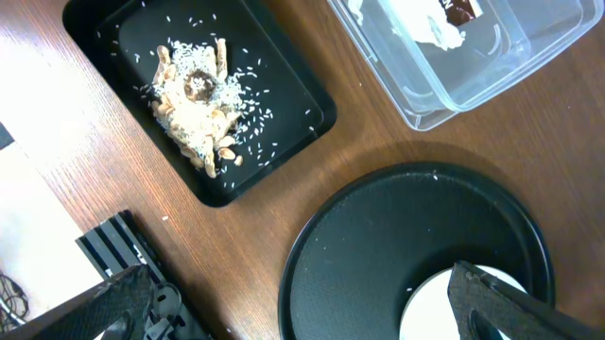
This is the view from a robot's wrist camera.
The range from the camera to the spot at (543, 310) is 64 millimetres.
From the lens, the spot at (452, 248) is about 408 millimetres away.
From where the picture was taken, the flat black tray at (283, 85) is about 378 millimetres away.
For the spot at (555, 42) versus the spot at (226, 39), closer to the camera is the spot at (555, 42).
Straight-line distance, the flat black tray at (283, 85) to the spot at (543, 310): 350 millimetres.
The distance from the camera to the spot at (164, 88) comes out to 365 millimetres.
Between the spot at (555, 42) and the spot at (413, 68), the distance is 138 millimetres.
